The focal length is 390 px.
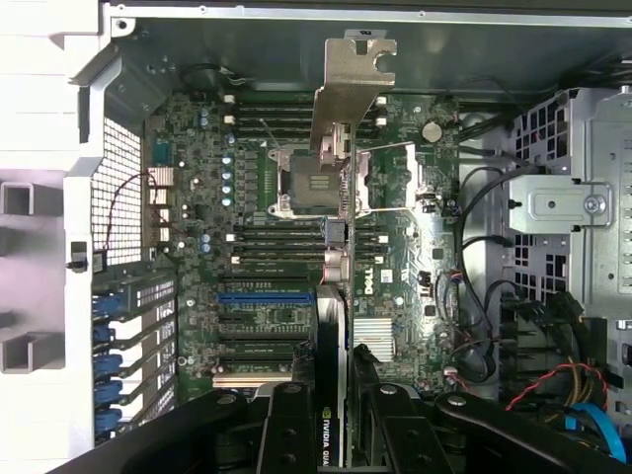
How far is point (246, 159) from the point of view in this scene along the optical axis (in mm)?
387

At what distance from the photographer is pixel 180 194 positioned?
387mm

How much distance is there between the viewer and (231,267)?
389 millimetres

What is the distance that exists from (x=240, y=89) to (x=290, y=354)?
268 mm

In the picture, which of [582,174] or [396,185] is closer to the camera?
[582,174]

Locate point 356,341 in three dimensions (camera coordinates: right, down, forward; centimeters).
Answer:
(4.2, 10.0, 39.1)

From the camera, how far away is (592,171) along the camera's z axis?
0.32 meters

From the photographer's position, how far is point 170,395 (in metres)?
0.37

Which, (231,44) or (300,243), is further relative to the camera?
(300,243)

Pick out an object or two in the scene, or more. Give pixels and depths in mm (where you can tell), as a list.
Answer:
- loose cables (461, 227)
- motherboard (197, 197): 388 mm
- silver bracket (348, 94)
- processor socket (301, 183): 389 mm

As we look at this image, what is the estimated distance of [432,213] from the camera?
1.298 ft

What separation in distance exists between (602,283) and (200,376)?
0.38 metres

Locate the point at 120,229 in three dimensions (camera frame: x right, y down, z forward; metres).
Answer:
(-0.156, -0.010, 0.310)

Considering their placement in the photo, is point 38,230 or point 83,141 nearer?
point 83,141

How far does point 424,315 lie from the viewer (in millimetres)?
396

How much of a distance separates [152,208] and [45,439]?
0.28 m

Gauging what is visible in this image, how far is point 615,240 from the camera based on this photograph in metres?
0.32

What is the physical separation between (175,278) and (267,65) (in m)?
0.22
